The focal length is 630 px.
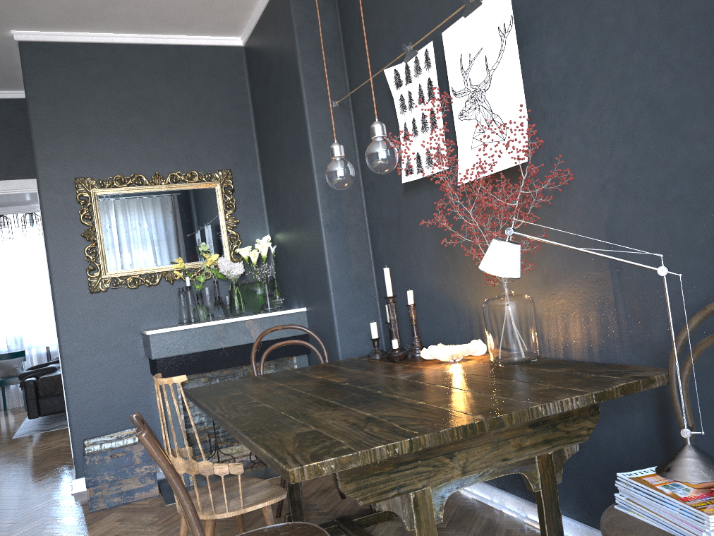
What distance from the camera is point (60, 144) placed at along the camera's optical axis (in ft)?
13.6

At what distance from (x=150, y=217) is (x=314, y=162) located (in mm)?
1370

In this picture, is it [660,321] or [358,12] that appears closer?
[660,321]

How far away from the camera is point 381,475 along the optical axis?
4.97ft

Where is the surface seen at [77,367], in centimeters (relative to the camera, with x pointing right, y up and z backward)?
(-183, -65, -408)

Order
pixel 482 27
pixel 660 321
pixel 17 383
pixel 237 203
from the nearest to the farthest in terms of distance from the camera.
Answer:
pixel 660 321, pixel 482 27, pixel 237 203, pixel 17 383

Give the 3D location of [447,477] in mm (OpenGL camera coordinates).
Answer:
(231, -534, -1585)

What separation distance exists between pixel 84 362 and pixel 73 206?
1031mm

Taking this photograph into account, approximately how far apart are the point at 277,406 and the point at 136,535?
5.31 ft

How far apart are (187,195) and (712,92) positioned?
349 centimetres

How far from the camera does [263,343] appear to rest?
13.1 ft

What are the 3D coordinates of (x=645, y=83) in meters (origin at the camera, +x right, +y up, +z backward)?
(0.85, 0.54, -1.86)

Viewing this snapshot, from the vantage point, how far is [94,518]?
3.41 meters

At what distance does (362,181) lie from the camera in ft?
12.3

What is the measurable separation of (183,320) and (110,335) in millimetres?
476

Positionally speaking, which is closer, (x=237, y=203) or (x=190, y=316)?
(x=190, y=316)

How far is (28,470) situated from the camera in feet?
15.8

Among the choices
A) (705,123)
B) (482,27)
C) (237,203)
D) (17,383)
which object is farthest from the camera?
(17,383)

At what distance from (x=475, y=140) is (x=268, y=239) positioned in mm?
2387

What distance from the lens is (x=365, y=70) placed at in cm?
356

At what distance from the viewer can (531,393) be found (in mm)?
1649

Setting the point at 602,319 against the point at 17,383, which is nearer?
the point at 602,319

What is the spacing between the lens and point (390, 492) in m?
1.52
